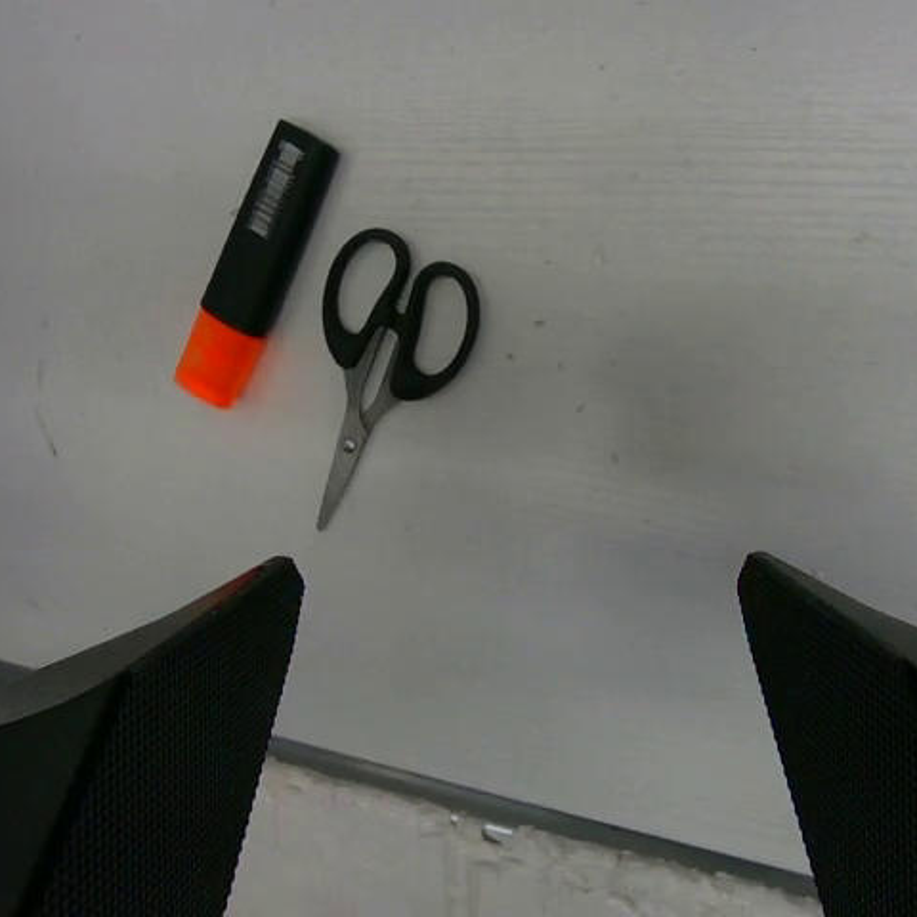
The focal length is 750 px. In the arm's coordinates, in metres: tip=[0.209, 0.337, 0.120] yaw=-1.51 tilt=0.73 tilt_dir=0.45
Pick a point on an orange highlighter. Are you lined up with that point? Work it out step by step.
Orange highlighter: at (255, 258)
Going straight down, the gripper lands at: (632, 457)
Offset right in the picture ≈ -0.132 m
Offset up in the picture ≈ 0.067 m
Picture right, in the arm's axes = (cos(yaw), sin(yaw)) = (cos(-1.51), sin(-1.51)) = (0.061, -0.998)
Picture up, in the arm's axes = (-sin(yaw), cos(yaw)) = (0.998, 0.061)
Move = offset right × picture right + offset up × picture up = -0.132 × (0.061, -0.998) + 0.067 × (0.998, 0.061) = (0.059, 0.136) m
Goal = tip + move = (0.209, 0.337) + (0.059, 0.136) = (0.268, 0.473) m
Distance to move = √(0.059² + 0.136²) = 0.148 m
Lined up (within 0.02 m)? 0.148 ≥ 0.02, so no
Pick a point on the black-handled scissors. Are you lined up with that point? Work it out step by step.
Black-handled scissors: at (388, 352)
Going straight down, the gripper lands at: (632, 457)
Offset right in the picture ≈ -0.087 m
Offset up in the picture ≈ 0.034 m
Picture right, in the arm's axes = (cos(yaw), sin(yaw)) = (cos(-1.51), sin(-1.51)) = (0.061, -0.998)
Picture up, in the arm's axes = (-sin(yaw), cos(yaw)) = (0.998, 0.061)
Move = offset right × picture right + offset up × picture up = -0.087 × (0.061, -0.998) + 0.034 × (0.998, 0.061) = (0.029, 0.089) m
Goal = tip + move = (0.209, 0.337) + (0.029, 0.089) = (0.238, 0.426) m
Distance to move = √(0.029² + 0.089²) = 0.094 m
Lined up (within 0.02 m)? 0.094 ≥ 0.02, so no
